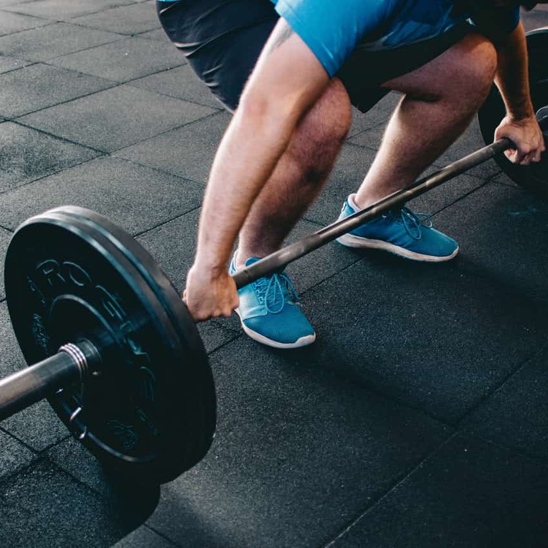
**Question:** Is the blue sneaker at (400, 235)'s width bigger than 0.2 feet? Answer yes or no.
**Answer:** yes

**Question:** Work out how far the black weight plate at (126, 333) is from the camera's viewpoint. Say it as you would aloud.
**Answer:** six feet

**Question:** What is the longest dimension of the blue sneaker at (400, 235)? Say it as you would aloud.
**Answer:** one foot

**Question:** Where along the depth axis is the blue sneaker at (400, 235), counting from the camera? Say it as you would aloud.
**Answer:** nine feet

